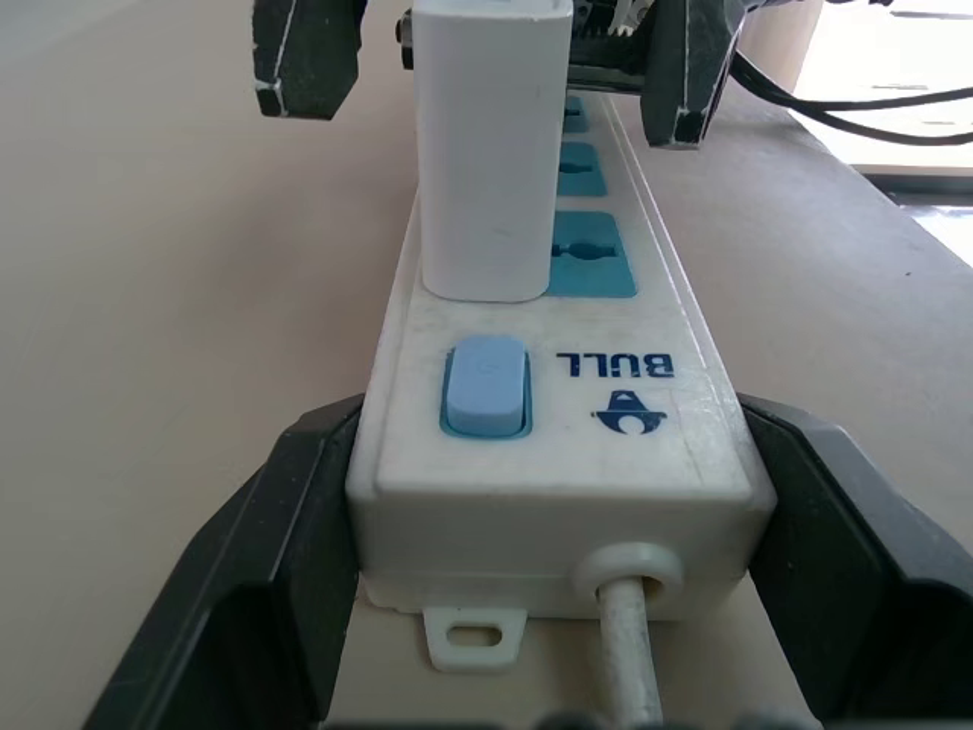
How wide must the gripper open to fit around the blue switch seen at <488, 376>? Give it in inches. 0.5 inches
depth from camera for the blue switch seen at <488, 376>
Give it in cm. 8.7 centimetres
